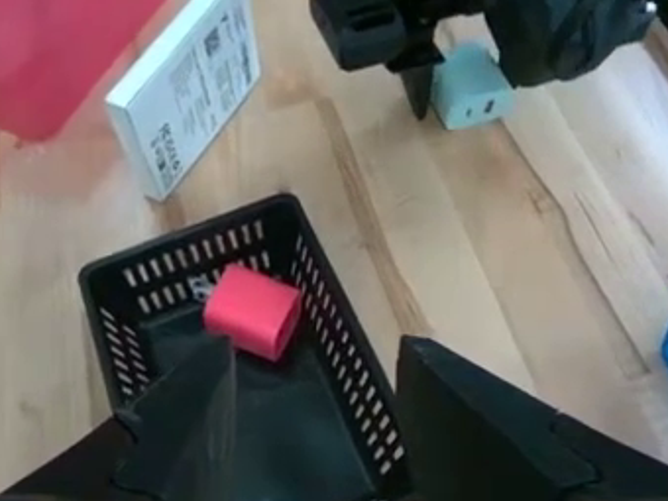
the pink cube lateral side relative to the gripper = left
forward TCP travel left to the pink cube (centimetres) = 19.2
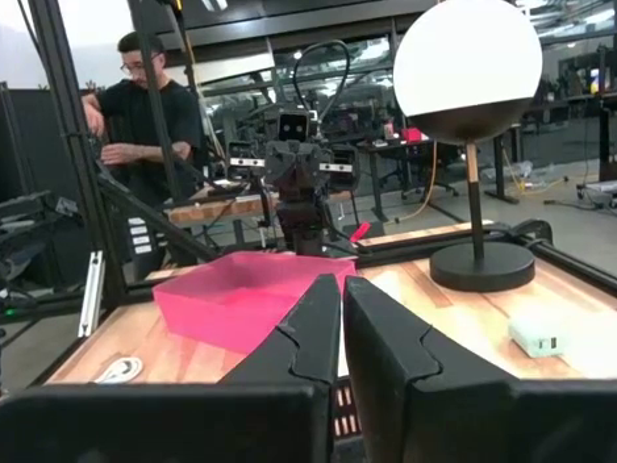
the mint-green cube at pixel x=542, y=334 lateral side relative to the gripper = right
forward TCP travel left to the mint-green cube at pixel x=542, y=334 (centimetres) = 28.2
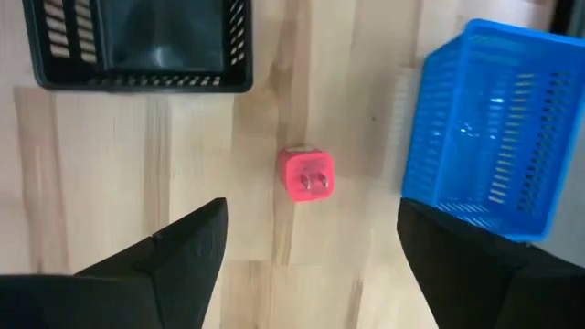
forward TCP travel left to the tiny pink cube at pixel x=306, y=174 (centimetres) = 9.6
